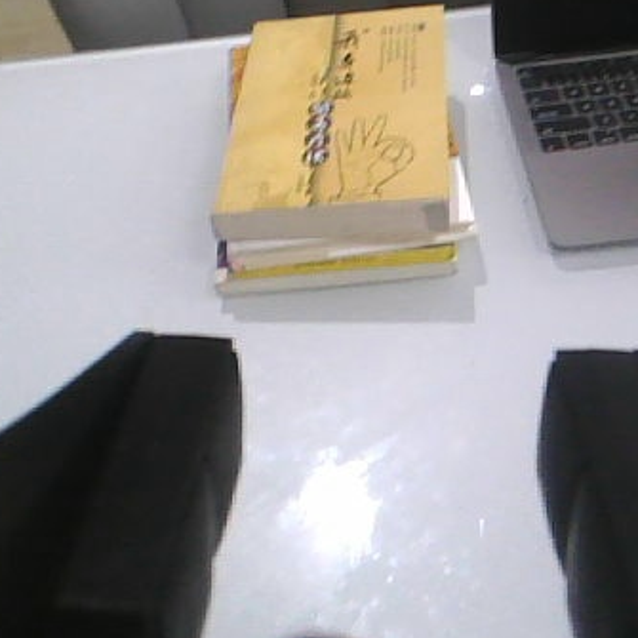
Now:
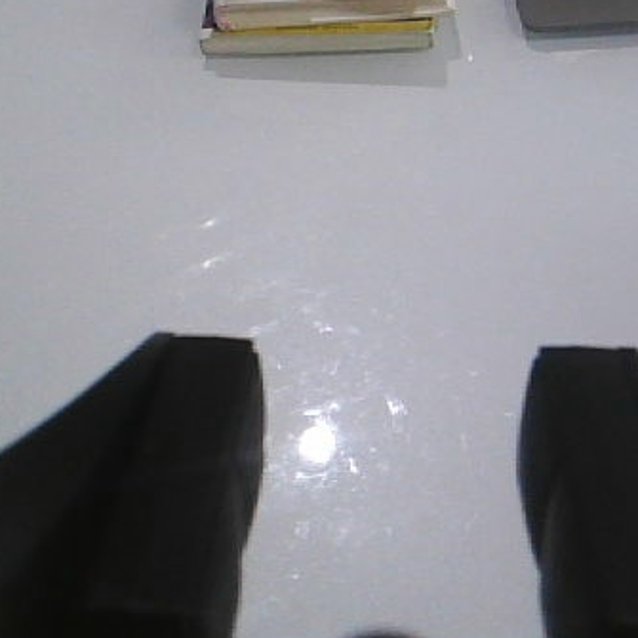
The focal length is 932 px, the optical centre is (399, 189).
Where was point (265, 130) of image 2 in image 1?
[288, 393]
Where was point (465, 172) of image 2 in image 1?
[503, 439]
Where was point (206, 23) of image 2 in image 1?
[220, 263]
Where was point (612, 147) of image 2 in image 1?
out of view
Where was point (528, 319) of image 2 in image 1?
out of view
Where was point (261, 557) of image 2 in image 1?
out of view
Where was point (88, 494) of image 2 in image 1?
on the gripper
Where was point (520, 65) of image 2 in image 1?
[549, 293]
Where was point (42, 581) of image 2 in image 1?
on the gripper
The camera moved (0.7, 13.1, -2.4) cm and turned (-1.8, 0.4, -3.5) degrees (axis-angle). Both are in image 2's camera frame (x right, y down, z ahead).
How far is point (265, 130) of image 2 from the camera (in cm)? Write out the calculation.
In image 1: (288, 393)
Lens distortion: small
Without the rotation = (288, 393) rotated by (1.8, -0.4, 3.5) degrees = (271, 355)
Shift in y = 355 − 130 = 225 px
Pixels from centre = 355 − 189 = 166 px
Depth = (focal length × move down − pixels from centre × move ahead) / shift = (932 × 13.1 − 166 × (-2.4)) / 225 = (12209.2 − (-398.4)) / 225 = 12607.6 / 225 = 56.0 cm
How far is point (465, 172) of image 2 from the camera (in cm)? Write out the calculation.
In image 1: (503, 439)
Lens distortion: small
Without the rotation = (503, 439) rotated by (1.8, -0.4, 3.5) degrees = (481, 413)
Shift in y = 413 − 172 = 241 px
Pixels from centre = 413 − 189 = 224 px
Depth = (focal length × move down − pixels from centre × move ahead) / shift = (932 × 13.1 − 224 × (-2.4)) / 241 = (12209.2 − (-537.6)) / 241 = 12746.8 / 241 = 52.9 cm
